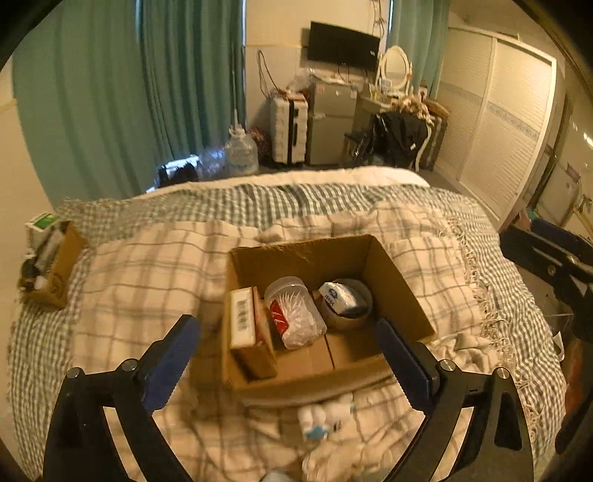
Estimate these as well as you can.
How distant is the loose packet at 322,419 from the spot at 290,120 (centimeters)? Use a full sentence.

The segment joining the spot at 290,120 and the loose packet at 322,419 has a length of 193.1 cm.

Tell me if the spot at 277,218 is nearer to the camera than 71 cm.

Yes.

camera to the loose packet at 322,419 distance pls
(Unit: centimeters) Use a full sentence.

The distance from the camera to the loose packet at 322,419 is 20.0 cm.

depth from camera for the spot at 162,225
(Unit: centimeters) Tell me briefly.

The depth of the spot at 162,225 is 40.5 cm.

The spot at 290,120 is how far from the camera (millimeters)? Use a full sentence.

In this image, the depth of the spot at 290,120 is roughly 1651 mm.

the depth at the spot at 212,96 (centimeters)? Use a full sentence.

Relative to the camera, the spot at 212,96 sits at a depth of 170.2 cm.

